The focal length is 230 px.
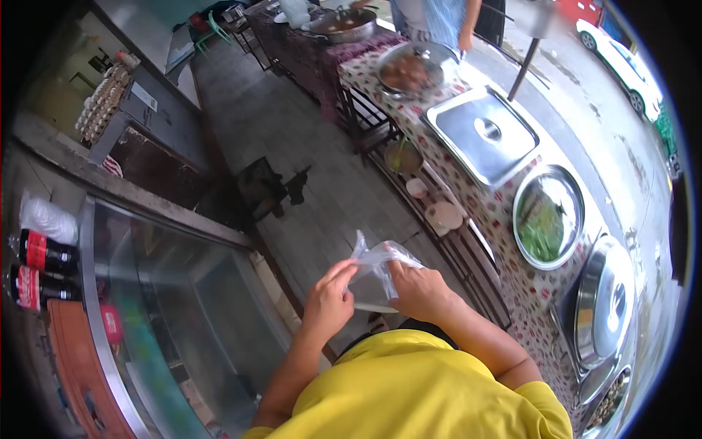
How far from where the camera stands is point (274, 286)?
1281mm

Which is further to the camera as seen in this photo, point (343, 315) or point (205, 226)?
point (205, 226)

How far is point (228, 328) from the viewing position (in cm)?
106.0

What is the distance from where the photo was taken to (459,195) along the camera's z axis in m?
0.585

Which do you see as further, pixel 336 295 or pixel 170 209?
pixel 170 209

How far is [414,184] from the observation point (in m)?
1.180

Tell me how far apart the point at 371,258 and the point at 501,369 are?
0.299 m

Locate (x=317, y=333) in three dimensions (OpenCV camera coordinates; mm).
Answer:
(-36, 152, 299)

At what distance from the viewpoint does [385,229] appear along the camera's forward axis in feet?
4.458

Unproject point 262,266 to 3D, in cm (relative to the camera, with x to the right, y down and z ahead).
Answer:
(-50.2, 23.5, 133.1)

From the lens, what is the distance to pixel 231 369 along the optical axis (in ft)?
3.367

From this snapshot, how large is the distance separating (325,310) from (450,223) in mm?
981

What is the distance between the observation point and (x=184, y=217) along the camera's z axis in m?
0.777

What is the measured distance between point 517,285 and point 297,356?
0.633m

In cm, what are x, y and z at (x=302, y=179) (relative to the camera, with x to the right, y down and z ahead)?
(-28.1, -34.8, 154.8)

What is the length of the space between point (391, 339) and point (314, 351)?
0.185m

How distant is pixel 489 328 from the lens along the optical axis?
0.852ft

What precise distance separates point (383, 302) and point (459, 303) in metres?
0.142

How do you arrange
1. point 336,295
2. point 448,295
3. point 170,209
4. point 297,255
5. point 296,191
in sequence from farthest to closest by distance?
1. point 296,191
2. point 297,255
3. point 170,209
4. point 336,295
5. point 448,295

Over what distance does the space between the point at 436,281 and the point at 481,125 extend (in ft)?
1.512

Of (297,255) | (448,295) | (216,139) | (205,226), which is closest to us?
(448,295)

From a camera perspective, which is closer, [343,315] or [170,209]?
[343,315]

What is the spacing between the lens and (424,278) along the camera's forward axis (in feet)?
0.991
